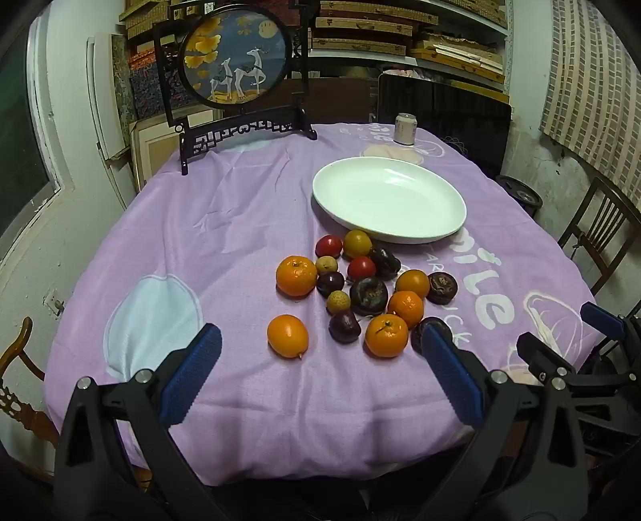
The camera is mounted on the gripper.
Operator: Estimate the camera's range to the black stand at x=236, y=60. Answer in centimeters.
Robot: 45.3 cm
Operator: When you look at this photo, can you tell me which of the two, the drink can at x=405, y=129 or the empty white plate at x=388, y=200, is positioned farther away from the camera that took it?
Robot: the drink can
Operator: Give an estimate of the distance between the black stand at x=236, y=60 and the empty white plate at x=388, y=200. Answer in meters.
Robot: 0.519 m
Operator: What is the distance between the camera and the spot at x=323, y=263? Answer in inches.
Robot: 10.9 in
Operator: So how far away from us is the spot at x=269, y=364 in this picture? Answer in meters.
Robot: 0.206 m
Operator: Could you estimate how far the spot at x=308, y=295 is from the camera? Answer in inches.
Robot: 10.4 in
